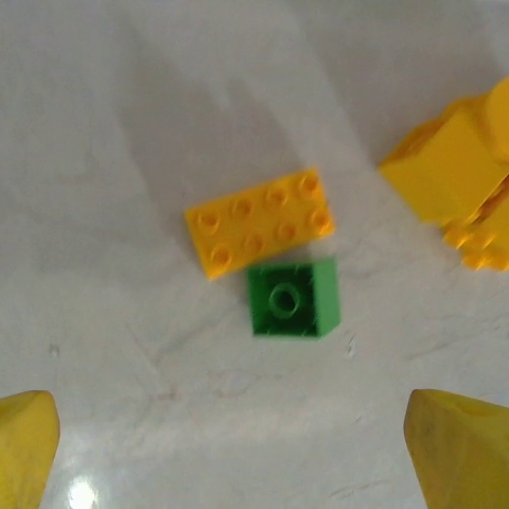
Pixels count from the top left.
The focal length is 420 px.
Q1. Is the green plastic brick located at (293, 296) located right or left of the gripper in the camera view?
A1. Right

Q2. Moving forward 20 cm, would the gripper's fingertips go farther than the green plastic brick located at (293, 296)?
A2. Yes

Q3. Is the yellow two-by-four brick located at (250, 225) close enough for the gripper's fingertips, given they can travel 30 cm at most?
A3. Yes

